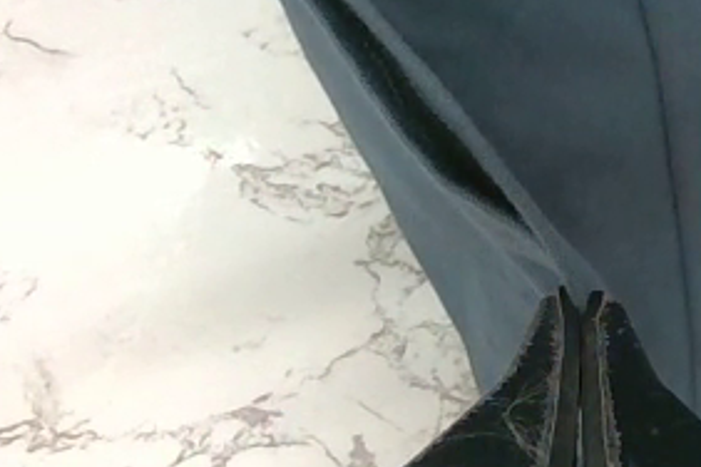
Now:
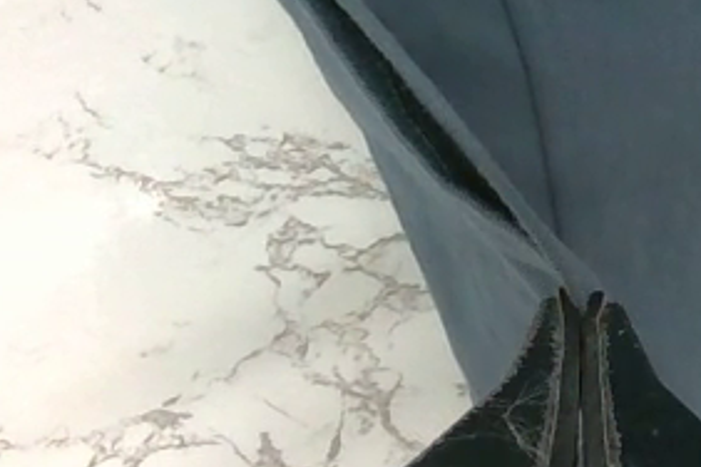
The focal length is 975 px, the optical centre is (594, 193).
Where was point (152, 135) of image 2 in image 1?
[251, 117]
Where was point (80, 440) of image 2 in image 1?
[168, 435]
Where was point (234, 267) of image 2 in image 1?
[333, 260]
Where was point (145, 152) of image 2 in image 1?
[243, 135]
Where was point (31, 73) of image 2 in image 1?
[126, 46]
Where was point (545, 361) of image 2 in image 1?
on the gripper
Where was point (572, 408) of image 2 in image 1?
on the gripper
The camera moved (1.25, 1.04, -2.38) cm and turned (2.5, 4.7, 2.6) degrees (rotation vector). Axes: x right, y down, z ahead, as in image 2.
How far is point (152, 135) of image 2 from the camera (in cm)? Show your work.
Same point in image 1: (251, 117)
Lens distortion: small
With the camera's turn undone = (251, 117) rotated by (-2.5, -4.7, -2.6) degrees = (157, 176)
Shift in y = 176 - 135 = 41 px
Pixels from centre = 176 - 193 = -17 px
Depth = (focal length * move down - pixels from centre * move ahead) / shift = (975 * 1.04 - (-17) * (-2.38)) / 41 = (1014 - 40.46) / 41 = 973.54 / 41 = 23.7 cm
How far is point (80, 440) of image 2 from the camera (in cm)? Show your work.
Same point in image 1: (168, 435)
Lens distortion: small
With the camera's turn undone = (168, 435) rotated by (-2.5, -4.7, -2.6) degrees = (76, 514)
Shift in y = 514 - 440 = 74 px
Pixels from centre = 514 - 193 = 321 px
Depth = (focal length * move down - pixels from centre * move ahead) / shift = (975 * 1.04 - 321 * (-2.38)) / 74 = (1014 - (-763.98)) / 74 = 1777.98 / 74 = 24.0 cm
